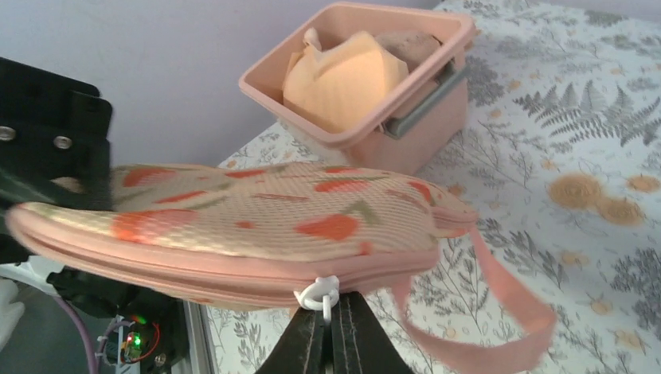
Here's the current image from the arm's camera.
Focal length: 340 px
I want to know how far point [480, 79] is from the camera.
51.3 cm
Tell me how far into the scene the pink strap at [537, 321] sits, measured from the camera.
29.5 cm
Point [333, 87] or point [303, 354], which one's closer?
Point [303, 354]
